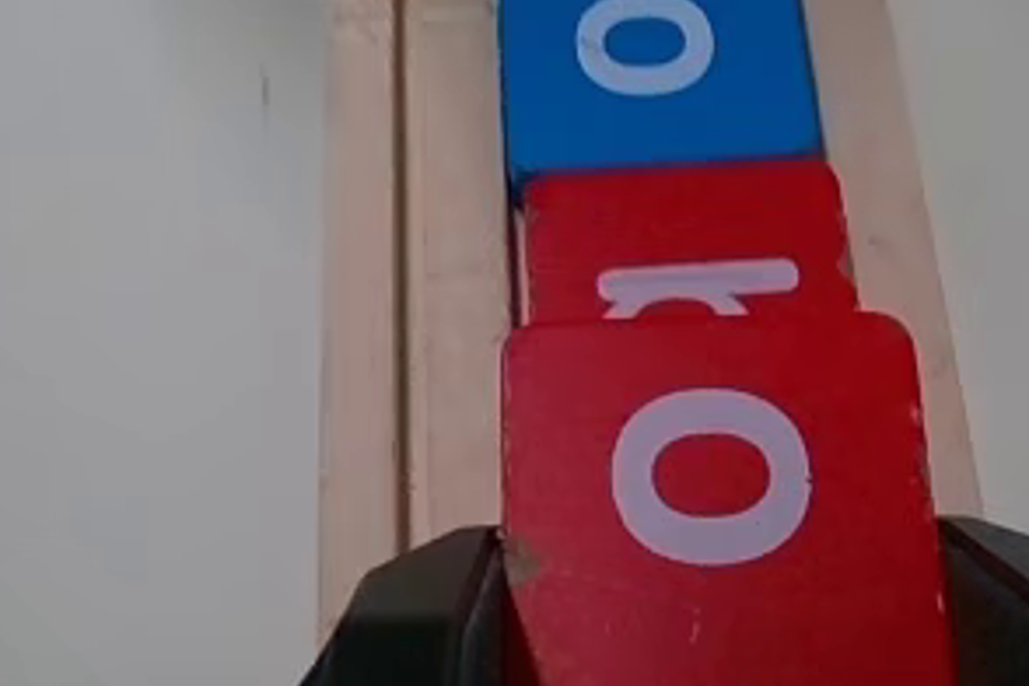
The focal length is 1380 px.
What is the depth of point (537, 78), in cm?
12.5
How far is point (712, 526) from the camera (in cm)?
9.5
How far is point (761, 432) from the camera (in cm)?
9.7
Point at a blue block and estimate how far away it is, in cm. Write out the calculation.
Position in the image: (652, 36)
Edges: (503, 61), (802, 28)
Apparent size = sqrt((802 - 503)**2 + (61 - 28)**2) = 301 px
Real size ~ 2.8 cm
Distance from the camera = focal length * real size / apparent size = 1380 * 2.8 / 301 = 12.8 cm
